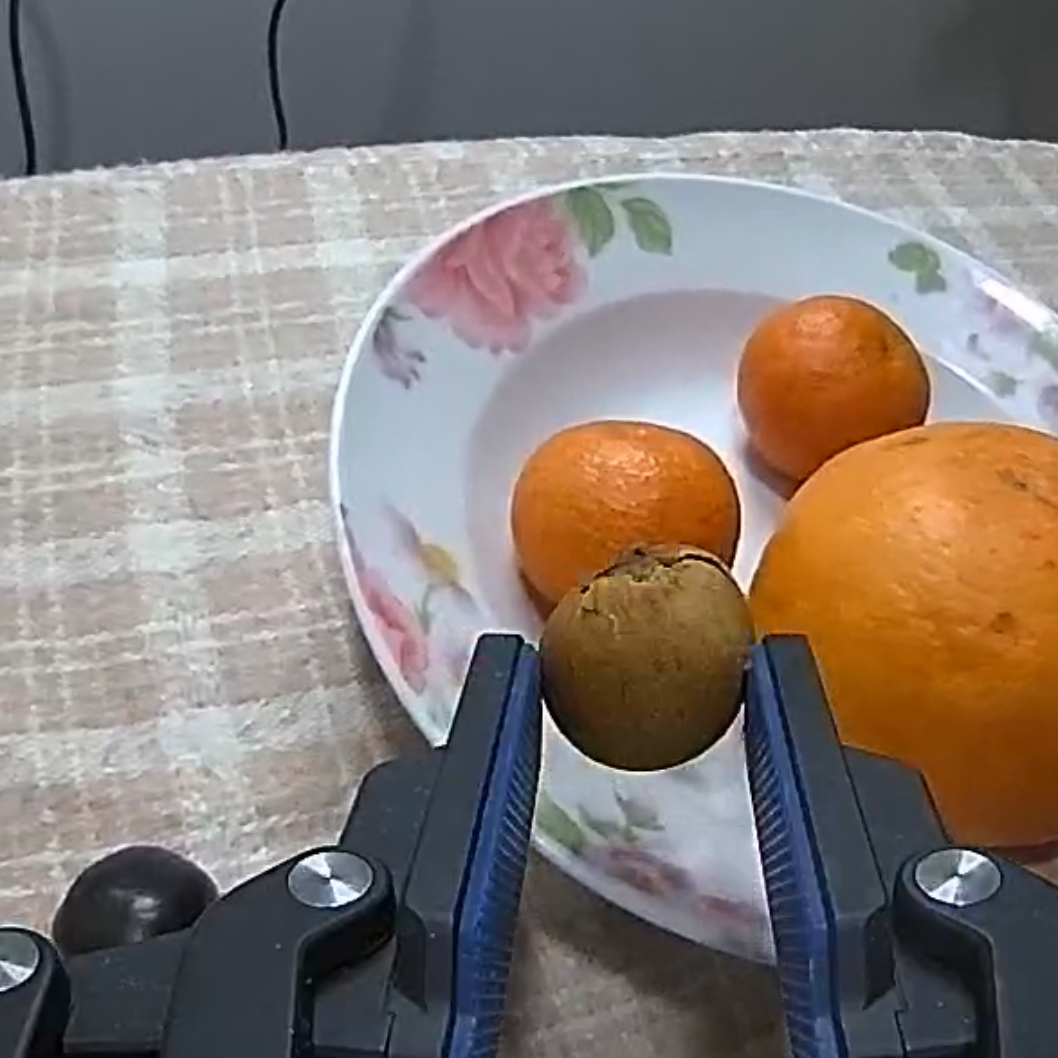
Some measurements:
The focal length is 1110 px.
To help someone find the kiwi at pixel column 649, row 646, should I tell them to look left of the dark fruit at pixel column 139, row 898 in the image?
no
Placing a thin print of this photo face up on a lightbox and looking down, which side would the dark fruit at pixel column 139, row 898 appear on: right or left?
left
